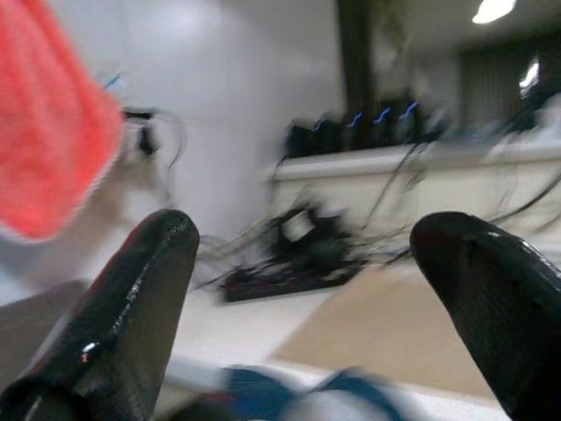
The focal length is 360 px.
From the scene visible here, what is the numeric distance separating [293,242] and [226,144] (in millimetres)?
282

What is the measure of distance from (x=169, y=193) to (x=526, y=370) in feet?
2.272

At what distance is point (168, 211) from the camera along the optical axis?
9.6 centimetres

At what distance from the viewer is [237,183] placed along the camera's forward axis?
85.9 cm

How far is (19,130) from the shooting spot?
419 millimetres

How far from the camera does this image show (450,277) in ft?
0.279

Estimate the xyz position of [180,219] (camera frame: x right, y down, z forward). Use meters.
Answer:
(-0.026, 0.003, 0.091)

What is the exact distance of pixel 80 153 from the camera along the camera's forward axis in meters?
0.475

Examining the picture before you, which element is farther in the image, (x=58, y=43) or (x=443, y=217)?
(x=58, y=43)

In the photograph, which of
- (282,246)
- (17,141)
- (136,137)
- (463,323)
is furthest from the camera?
(282,246)

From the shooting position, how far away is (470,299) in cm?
8.0

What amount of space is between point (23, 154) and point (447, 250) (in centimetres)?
48.2

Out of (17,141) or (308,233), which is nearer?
(17,141)

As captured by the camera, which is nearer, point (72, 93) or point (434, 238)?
point (434, 238)

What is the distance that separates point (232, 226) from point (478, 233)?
77.4 centimetres

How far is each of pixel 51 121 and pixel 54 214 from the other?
119 mm

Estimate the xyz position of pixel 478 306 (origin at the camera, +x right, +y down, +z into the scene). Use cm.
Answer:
(4.3, 2.2, 7.7)

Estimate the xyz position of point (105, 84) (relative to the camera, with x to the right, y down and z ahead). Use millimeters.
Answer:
(-295, -207, 599)

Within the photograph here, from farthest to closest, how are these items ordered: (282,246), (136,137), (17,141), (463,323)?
(282,246) → (136,137) → (17,141) → (463,323)

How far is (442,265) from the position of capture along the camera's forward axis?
3.47 inches

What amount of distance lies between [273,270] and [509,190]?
0.512 metres

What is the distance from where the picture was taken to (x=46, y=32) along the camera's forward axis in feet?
1.475

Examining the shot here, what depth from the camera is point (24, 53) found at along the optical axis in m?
0.428
